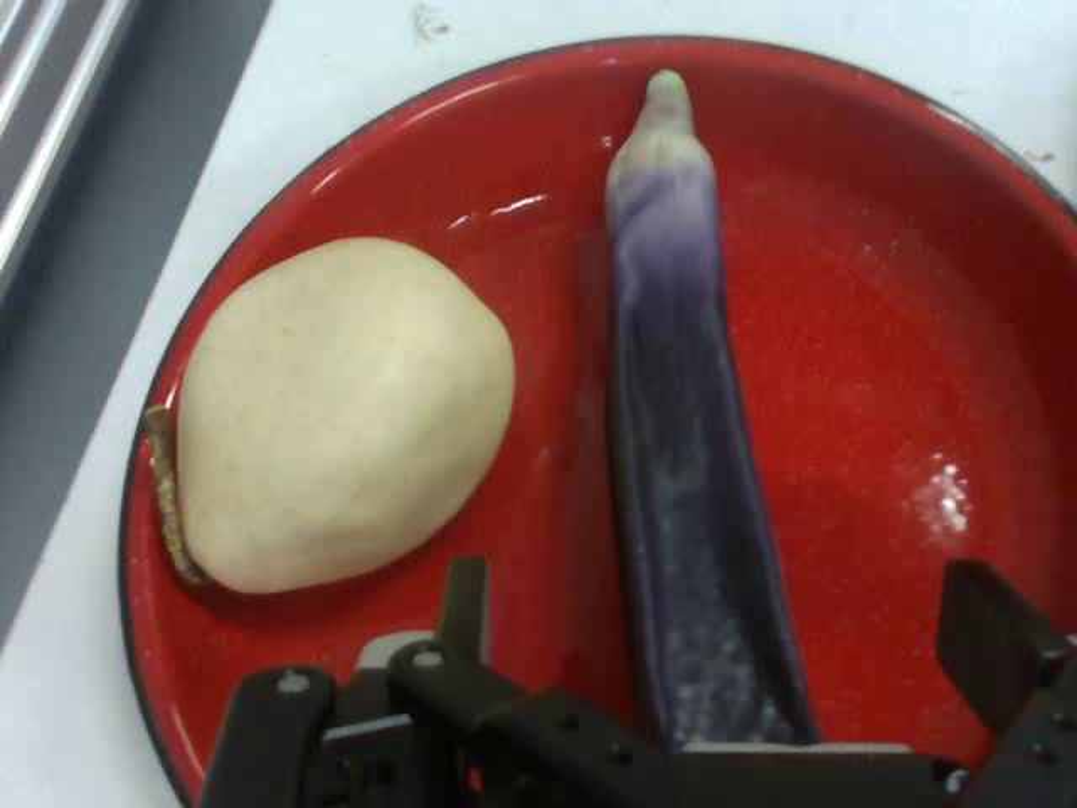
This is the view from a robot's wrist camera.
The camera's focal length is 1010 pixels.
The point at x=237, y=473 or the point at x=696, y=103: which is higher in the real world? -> point at x=237, y=473
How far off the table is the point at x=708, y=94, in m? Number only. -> 0.030
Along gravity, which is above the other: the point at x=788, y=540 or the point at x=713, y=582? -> point at x=713, y=582
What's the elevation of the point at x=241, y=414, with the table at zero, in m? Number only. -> 0.064
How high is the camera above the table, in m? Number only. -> 0.257
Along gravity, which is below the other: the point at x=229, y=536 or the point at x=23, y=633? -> point at x=23, y=633
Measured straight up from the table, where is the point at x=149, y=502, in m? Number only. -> 0.040
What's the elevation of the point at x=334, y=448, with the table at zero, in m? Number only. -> 0.062
